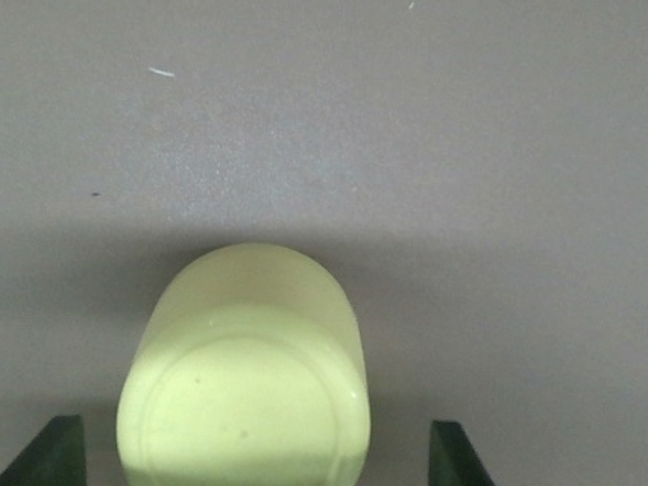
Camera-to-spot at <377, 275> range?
0.213 m.
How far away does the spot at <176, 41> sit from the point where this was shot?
0.202 m.
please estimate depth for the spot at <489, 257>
0.217 m.
